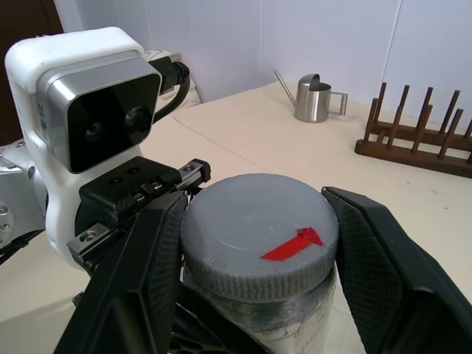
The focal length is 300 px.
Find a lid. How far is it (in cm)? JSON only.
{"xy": [258, 231], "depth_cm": 8.3}
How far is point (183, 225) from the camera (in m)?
0.09
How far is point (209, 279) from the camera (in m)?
0.08
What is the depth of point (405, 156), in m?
0.45
